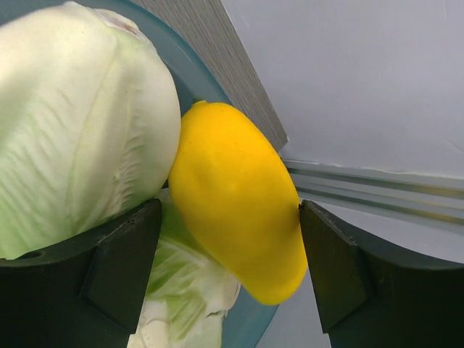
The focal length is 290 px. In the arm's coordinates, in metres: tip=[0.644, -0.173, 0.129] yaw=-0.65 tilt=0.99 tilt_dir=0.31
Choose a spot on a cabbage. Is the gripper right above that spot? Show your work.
Cabbage: at (192, 291)
Spot straight below the gripper: (227, 207)
Error right in the picture ≈ -0.010 m
Error up in the picture ≈ -0.053 m
Picture right, in the arm's axes = (cos(yaw), sin(yaw)) = (cos(-0.65), sin(-0.65)) = (0.796, -0.605)
Picture up, in the arm's axes = (-sin(yaw), cos(yaw)) = (0.605, 0.796)
Move = error right × picture right + error up × picture up = -0.010 × (0.796, -0.605) + (-0.053) × (0.605, 0.796) = (-0.040, -0.036) m
Target = tip + move = (0.644, -0.173) + (-0.040, -0.036) = (0.604, -0.209) m
Length of the move = √((-0.040)² + (-0.036)²) = 0.054 m
Lined up (within 0.02 m)? 0.054 ≥ 0.02, so no
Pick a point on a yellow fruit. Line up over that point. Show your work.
Yellow fruit: at (234, 193)
Spot straight below the gripper: (227, 207)
Error right in the picture ≈ -0.010 m (measured parallel to the ground, though from here the point appears right of the landing spot)
Error up in the picture ≈ 0.011 m
Picture right, in the arm's axes = (cos(yaw), sin(yaw)) = (cos(-0.65), sin(-0.65)) = (0.796, -0.605)
Picture up, in the arm's axes = (-sin(yaw), cos(yaw)) = (0.605, 0.796)
Move = error right × picture right + error up × picture up = -0.010 × (0.796, -0.605) + 0.011 × (0.605, 0.796) = (-0.001, 0.015) m
Target = tip + move = (0.644, -0.173) + (-0.001, 0.015) = (0.643, -0.158) m
Length of the move = √((-0.001)² + 0.015²) = 0.015 m
Already lined up (within 0.02 m)? 0.015 < 0.02, so yes
